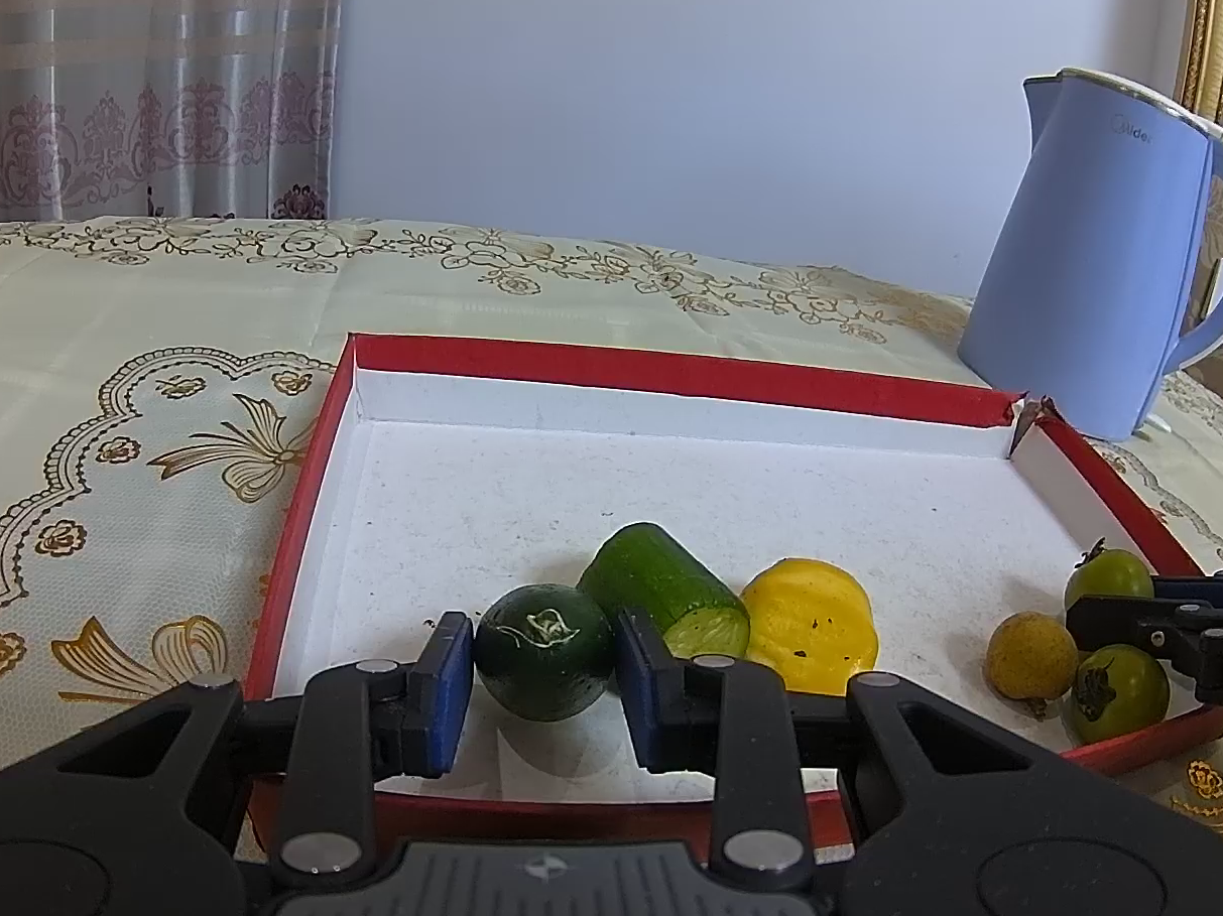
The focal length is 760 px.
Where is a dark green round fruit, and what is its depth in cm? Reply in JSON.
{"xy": [543, 652], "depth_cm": 14.0}
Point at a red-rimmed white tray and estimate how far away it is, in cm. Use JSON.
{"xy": [657, 364], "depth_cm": 29.1}
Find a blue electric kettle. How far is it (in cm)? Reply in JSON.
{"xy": [1096, 263], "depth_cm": 37.1}
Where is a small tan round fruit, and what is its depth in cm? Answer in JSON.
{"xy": [1032, 657], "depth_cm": 18.5}
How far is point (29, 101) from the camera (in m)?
0.64
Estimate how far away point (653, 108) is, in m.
1.01
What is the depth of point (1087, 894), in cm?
4.4
